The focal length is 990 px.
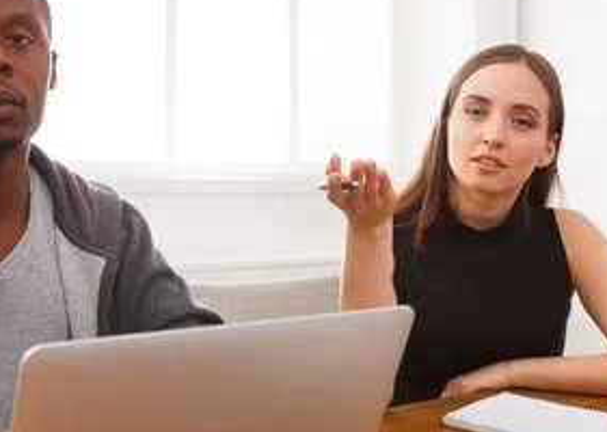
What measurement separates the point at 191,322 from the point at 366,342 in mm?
704

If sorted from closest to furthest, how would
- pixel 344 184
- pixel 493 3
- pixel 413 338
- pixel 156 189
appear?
pixel 344 184
pixel 413 338
pixel 156 189
pixel 493 3

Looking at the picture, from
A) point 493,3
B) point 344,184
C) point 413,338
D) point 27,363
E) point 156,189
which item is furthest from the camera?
point 493,3

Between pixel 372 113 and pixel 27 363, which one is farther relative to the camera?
pixel 372 113

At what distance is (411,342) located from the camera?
1.83 metres

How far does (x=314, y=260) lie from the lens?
3.19 meters

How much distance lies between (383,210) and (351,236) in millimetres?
89

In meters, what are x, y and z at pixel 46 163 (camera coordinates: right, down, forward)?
(-0.38, -0.08, 1.47)

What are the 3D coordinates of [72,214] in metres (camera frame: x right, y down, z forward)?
(-0.34, 0.00, 1.44)

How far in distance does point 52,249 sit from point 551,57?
239 cm

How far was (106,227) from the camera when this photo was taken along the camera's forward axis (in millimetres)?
1468

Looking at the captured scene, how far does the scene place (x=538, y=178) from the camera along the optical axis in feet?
6.76

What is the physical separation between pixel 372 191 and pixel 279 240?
5.81 ft

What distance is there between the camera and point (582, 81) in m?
3.30

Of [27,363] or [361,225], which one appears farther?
[361,225]

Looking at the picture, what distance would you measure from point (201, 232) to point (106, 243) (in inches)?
61.2

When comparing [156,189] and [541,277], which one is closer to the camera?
[541,277]

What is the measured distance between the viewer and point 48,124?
288 cm

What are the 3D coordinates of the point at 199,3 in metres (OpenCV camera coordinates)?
(-0.34, -0.69, 3.21)

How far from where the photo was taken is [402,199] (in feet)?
6.57

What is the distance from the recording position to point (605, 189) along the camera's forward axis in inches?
129

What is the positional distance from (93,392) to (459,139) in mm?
1390

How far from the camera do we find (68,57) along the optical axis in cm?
293
